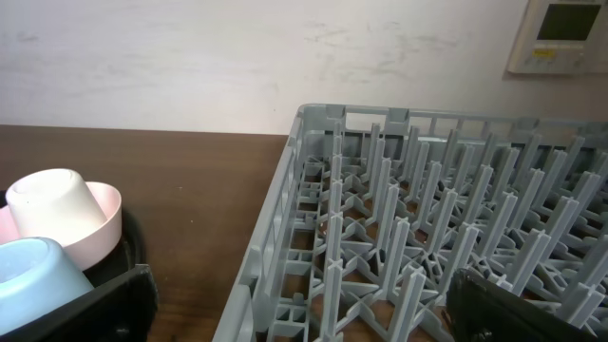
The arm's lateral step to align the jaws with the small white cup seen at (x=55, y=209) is 0.224 m left.
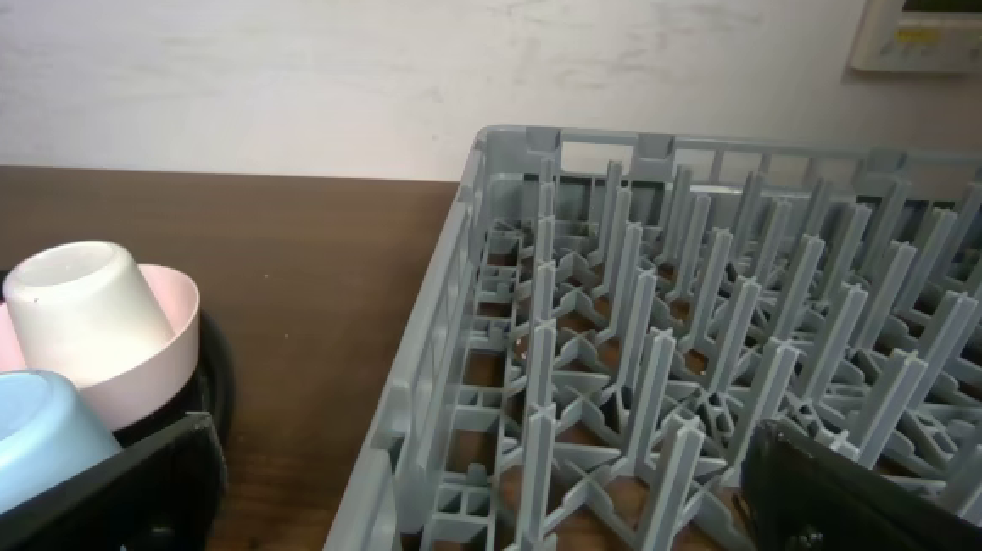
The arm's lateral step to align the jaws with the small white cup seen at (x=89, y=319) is 0.213 m left.
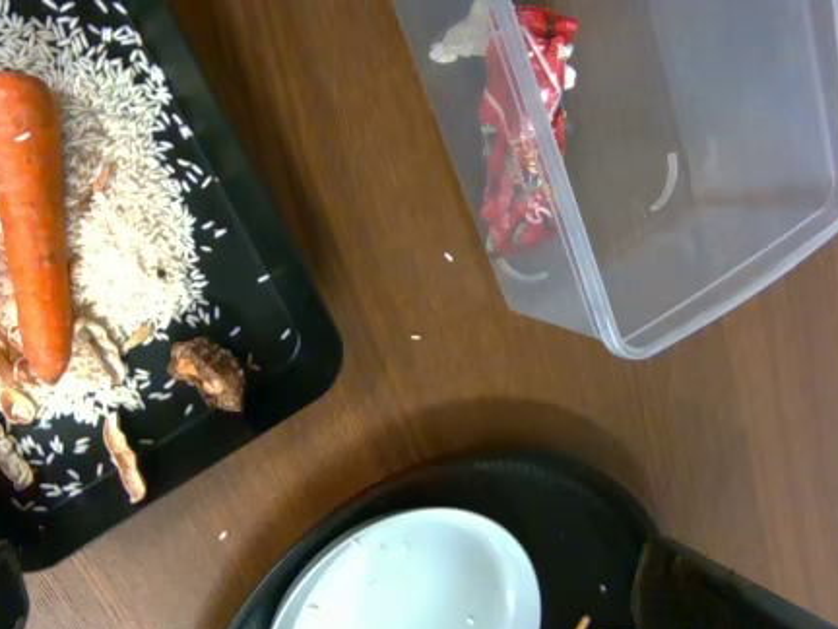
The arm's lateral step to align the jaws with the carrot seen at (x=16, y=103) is 0.127 m left.
